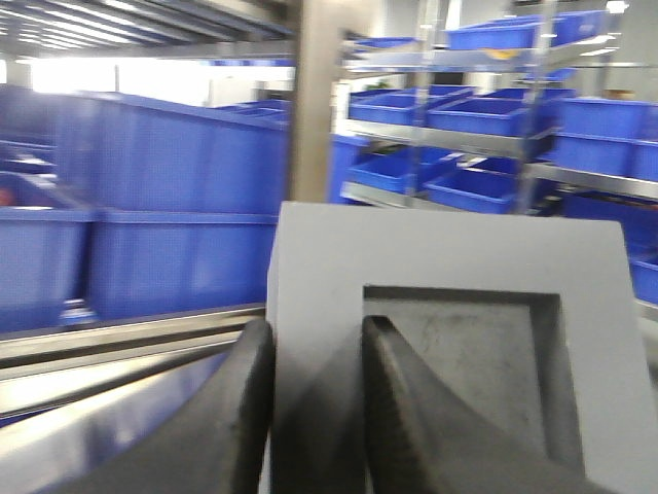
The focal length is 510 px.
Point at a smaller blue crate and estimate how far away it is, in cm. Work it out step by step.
Position in the image: (586, 153)
Opposite edges: (591, 172), (595, 137)
Size in pixels = sqrt((595 - 591)^2 + (172 - 137)^2) = 35 px
True size: about 15.7 cm
Depth = focal length * true size / size in pixels = 510 * 15.7 / 35 = 228.8 cm
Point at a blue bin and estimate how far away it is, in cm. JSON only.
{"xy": [158, 262], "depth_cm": 76.8}
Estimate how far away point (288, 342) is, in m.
0.113
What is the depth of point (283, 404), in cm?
11.1
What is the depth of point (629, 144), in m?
2.211
